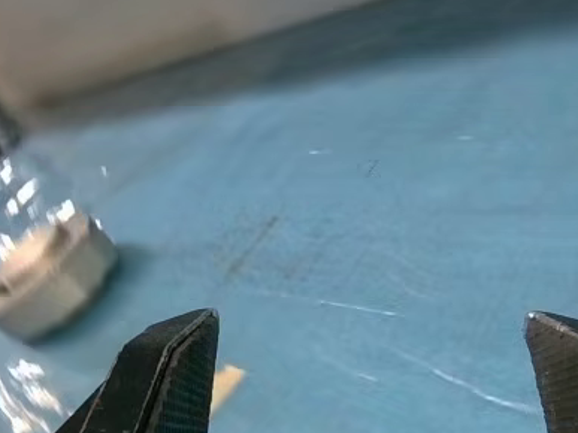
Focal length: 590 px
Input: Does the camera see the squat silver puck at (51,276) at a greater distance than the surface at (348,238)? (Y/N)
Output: Y
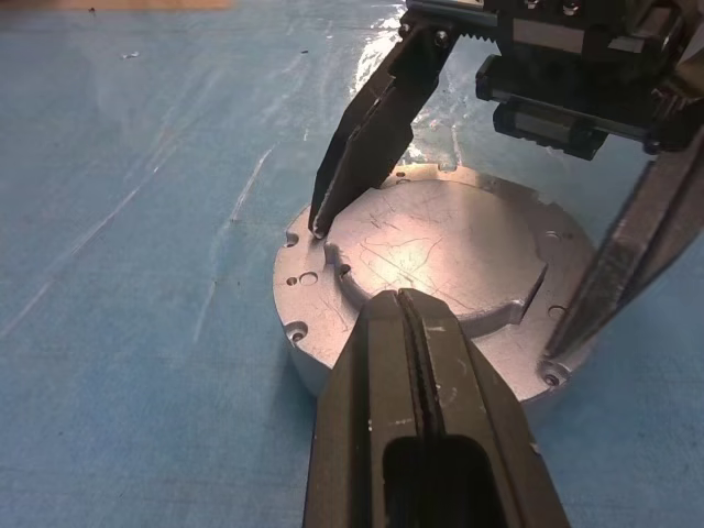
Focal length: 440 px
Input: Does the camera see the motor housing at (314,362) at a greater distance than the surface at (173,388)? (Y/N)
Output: N
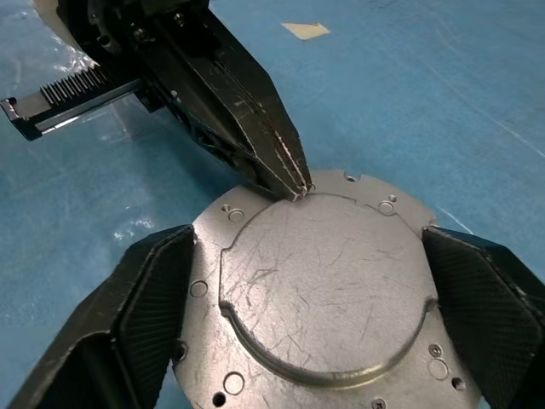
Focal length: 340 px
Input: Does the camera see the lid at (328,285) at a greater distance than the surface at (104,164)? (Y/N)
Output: N
